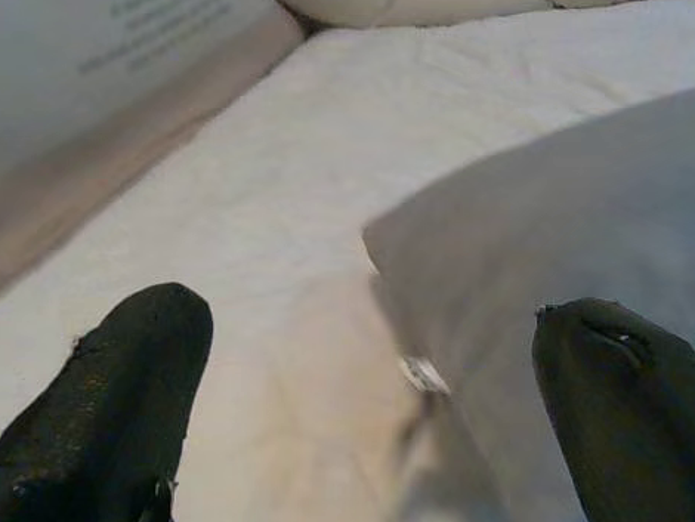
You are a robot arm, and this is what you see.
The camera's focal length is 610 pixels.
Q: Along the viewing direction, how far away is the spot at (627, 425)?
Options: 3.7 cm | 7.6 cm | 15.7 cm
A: 7.6 cm
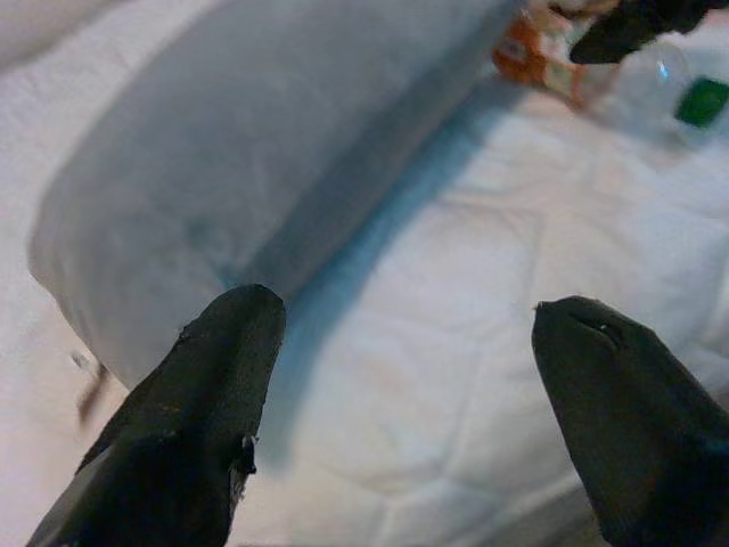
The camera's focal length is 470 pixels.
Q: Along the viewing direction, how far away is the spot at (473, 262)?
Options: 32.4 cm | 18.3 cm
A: 32.4 cm
